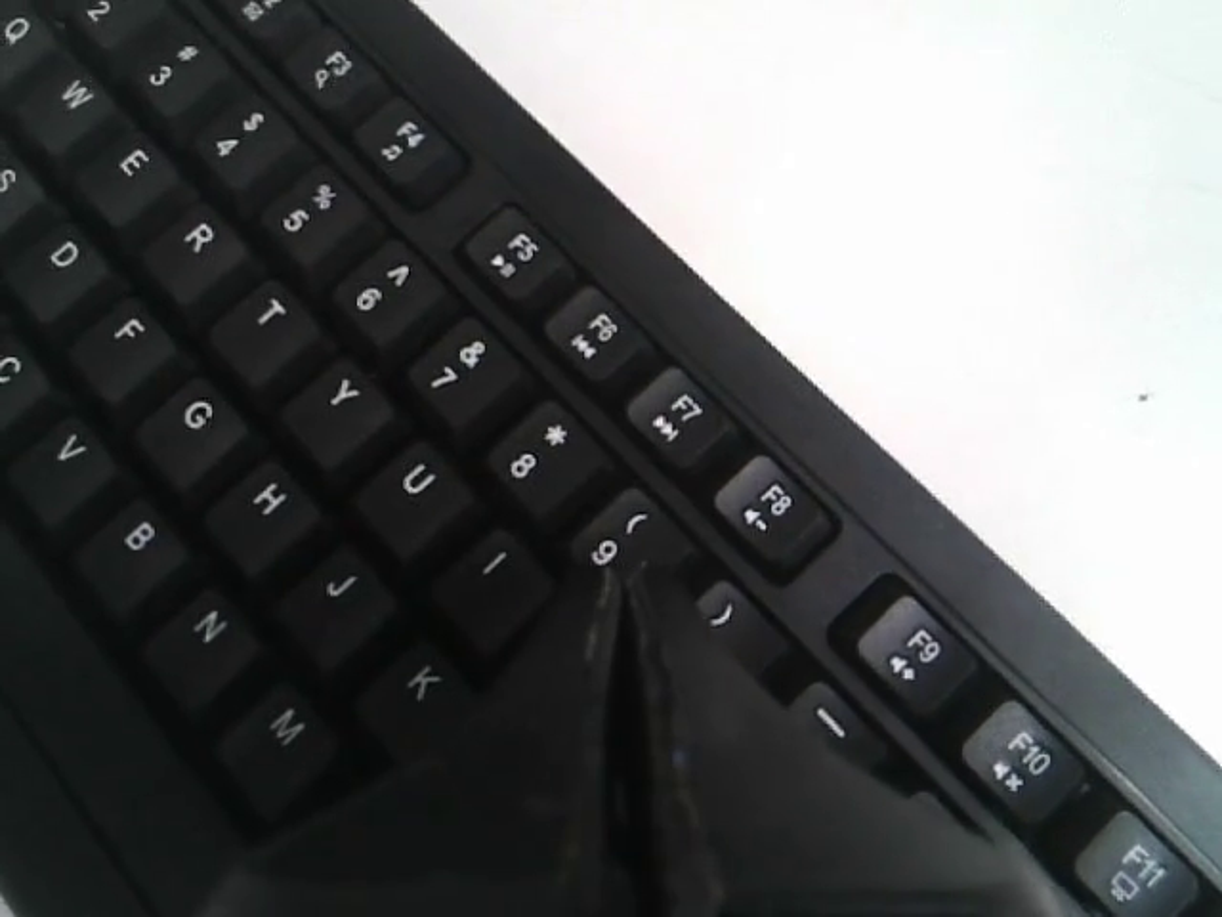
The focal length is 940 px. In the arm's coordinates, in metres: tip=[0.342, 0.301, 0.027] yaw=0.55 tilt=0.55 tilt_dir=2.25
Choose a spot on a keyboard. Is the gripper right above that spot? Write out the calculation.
Keyboard: at (354, 371)
Where the gripper would land: (627, 674)
Offset right in the picture ≈ -0.044 m
Offset up in the picture ≈ 0.046 m
Picture right, in the arm's axes = (cos(yaw), sin(yaw)) = (cos(0.55), sin(0.55)) = (0.853, 0.523)
Picture up, in the arm's axes = (-sin(yaw), cos(yaw)) = (-0.523, 0.853)
Move = offset right × picture right + offset up × picture up = -0.044 × (0.853, 0.523) + 0.046 × (-0.523, 0.853) = (-0.062, 0.016) m
Goal = tip + move = (0.342, 0.301) + (-0.062, 0.016) = (0.280, 0.317) m
Length of the move = √((-0.062)² + 0.016²) = 0.064 m
Lined up (within 0.02 m)? 0.064 ≥ 0.02, so no
